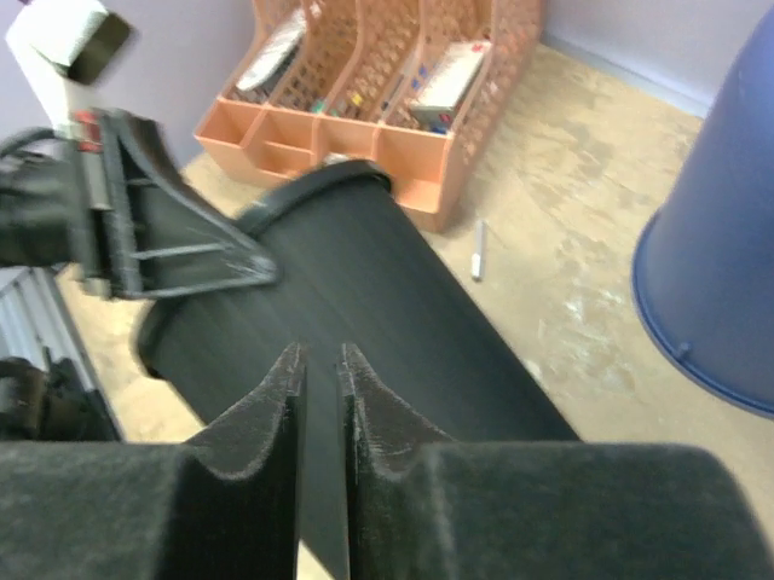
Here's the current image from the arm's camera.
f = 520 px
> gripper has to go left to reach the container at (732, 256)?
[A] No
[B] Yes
A
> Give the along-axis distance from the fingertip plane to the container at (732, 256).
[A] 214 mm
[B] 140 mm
B
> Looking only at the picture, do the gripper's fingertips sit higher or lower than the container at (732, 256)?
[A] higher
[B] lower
B
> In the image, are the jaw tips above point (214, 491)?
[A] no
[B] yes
B
